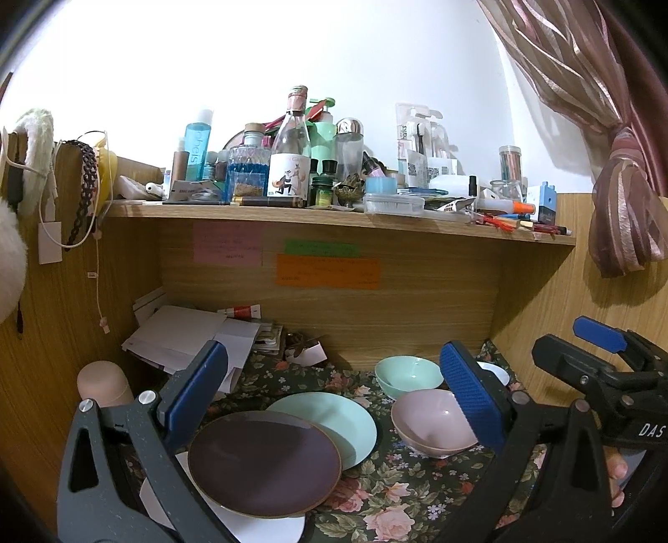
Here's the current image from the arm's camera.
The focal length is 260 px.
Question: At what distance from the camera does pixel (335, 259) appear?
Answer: Around 50 centimeters

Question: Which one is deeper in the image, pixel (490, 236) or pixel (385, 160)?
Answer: Pixel (385, 160)

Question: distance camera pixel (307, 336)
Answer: Around 52 centimeters

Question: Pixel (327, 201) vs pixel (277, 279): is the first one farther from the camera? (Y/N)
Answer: N

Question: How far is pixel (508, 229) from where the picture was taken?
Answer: Around 28 centimeters

